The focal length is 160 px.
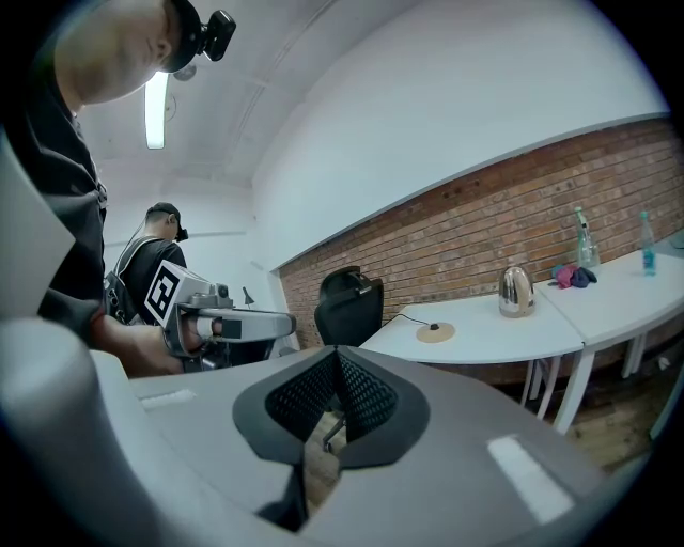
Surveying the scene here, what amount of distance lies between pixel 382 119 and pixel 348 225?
32.58 inches

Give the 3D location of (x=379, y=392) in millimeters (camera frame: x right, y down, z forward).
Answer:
(18, 57, 61)

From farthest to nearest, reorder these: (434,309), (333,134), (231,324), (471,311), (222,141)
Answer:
(222,141)
(333,134)
(434,309)
(471,311)
(231,324)

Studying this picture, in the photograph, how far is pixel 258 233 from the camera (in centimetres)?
251.3

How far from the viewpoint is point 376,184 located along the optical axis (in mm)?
1005

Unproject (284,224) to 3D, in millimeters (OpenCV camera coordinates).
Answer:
(-663, -516, 1876)

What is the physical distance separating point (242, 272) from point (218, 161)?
1.808m

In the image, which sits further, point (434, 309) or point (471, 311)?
point (434, 309)

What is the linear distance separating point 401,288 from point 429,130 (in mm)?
1050

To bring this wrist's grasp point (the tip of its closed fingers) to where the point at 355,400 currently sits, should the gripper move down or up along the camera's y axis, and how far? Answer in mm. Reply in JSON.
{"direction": "down", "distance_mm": 21}

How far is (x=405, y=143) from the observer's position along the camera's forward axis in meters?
0.819

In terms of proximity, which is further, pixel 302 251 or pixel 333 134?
pixel 302 251

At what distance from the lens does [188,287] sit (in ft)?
0.536

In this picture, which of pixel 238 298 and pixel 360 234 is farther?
pixel 238 298

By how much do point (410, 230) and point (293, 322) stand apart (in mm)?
1063

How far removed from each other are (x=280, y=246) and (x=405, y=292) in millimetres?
1598

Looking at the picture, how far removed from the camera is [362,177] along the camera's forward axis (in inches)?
42.12

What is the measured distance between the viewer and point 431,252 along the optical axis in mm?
959

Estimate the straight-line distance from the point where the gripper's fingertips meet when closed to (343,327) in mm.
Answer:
673

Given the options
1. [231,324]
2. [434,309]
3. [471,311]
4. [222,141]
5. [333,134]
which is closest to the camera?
[231,324]

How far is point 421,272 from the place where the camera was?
3.337ft

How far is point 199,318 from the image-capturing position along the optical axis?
14.7 cm

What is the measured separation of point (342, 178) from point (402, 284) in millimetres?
938

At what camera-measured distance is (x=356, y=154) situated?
1.072 m

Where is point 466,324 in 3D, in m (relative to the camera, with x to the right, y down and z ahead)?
(0.538, 0.242, 0.563)

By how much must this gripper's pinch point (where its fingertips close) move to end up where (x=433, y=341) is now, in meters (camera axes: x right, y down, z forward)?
(0.366, 0.231, 0.431)

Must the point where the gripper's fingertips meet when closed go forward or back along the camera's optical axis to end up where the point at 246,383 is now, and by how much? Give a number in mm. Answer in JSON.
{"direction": "back", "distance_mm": 54}
